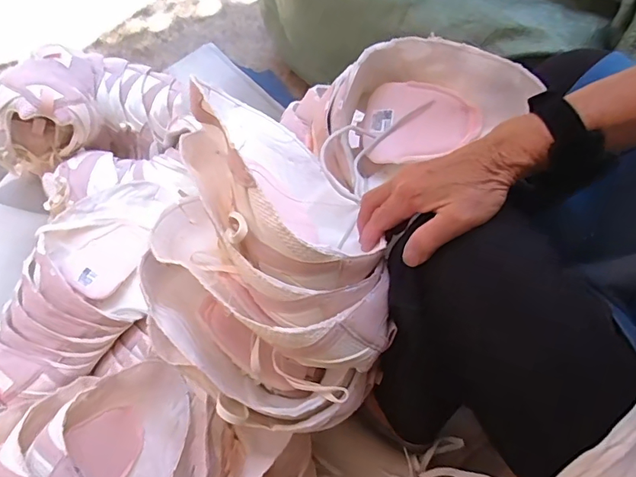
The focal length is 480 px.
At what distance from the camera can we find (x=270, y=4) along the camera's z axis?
2.932ft

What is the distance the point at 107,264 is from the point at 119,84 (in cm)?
33.4

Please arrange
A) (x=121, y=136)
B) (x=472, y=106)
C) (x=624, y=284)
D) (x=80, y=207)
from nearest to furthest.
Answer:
(x=624, y=284), (x=472, y=106), (x=80, y=207), (x=121, y=136)

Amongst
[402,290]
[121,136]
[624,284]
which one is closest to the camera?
[402,290]

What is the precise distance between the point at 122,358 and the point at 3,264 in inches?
12.77

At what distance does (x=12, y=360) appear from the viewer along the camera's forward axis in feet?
1.990

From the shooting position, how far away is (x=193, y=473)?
58.2 centimetres

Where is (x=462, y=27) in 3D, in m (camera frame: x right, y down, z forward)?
(0.182, -0.266, 0.611)

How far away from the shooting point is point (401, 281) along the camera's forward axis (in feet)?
1.299

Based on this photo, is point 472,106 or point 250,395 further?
point 472,106

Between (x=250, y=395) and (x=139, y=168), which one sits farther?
(x=139, y=168)

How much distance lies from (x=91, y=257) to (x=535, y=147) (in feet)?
1.883

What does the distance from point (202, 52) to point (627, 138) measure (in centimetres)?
89.8

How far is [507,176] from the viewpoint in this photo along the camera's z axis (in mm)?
361

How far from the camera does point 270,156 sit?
0.474 metres

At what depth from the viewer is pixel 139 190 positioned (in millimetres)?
719

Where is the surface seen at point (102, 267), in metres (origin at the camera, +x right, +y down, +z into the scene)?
(-0.302, 0.041, 0.664)

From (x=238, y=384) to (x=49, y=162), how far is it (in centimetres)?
53.0

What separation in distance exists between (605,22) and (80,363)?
0.779 metres

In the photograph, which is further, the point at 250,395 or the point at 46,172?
the point at 46,172

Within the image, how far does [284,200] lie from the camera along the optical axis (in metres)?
0.471

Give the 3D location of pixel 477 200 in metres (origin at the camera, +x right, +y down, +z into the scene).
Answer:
(0.118, -0.028, 0.358)

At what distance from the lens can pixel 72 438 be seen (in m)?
0.535
